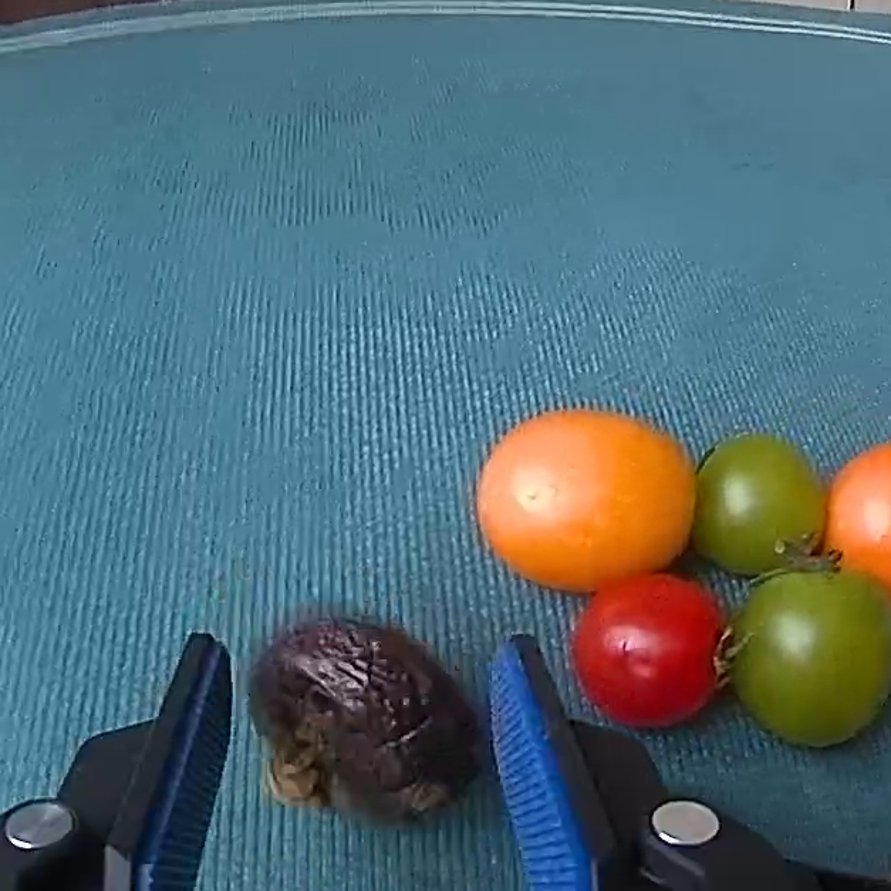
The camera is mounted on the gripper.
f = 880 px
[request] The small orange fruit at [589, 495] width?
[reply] Roughly 4.3 cm
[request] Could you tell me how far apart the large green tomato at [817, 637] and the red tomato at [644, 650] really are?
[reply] Roughly 3.2 cm
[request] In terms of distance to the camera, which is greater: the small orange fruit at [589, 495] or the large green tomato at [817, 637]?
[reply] The small orange fruit
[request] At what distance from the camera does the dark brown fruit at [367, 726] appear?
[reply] Roughly 12.1 cm
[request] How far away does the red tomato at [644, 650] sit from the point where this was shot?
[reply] Roughly 14.4 cm
